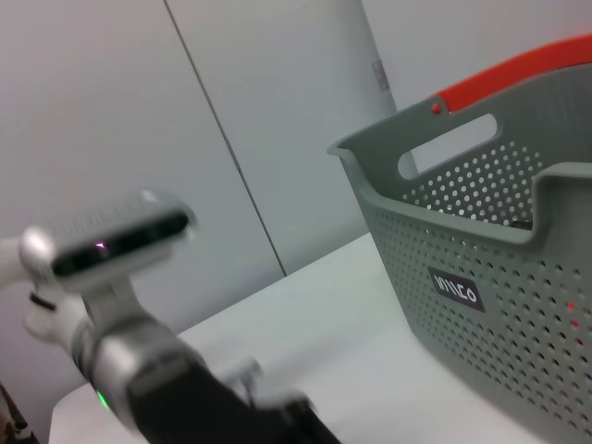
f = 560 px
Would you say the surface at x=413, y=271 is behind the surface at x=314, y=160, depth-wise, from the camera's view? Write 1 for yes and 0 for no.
0
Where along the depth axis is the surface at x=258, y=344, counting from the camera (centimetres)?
~66.4 cm
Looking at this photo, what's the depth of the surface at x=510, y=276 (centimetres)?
~29.6 cm
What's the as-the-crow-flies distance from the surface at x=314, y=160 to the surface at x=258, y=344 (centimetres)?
~32.4 cm
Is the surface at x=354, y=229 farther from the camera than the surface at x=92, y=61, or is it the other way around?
the surface at x=354, y=229
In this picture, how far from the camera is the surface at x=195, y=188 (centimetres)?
~81.7 cm
